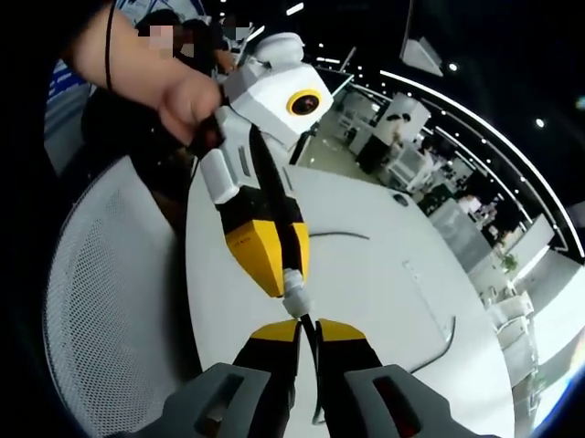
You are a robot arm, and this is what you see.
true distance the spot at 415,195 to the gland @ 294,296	3.4 metres
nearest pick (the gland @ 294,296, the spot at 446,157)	the gland @ 294,296
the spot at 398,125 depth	2.8 metres
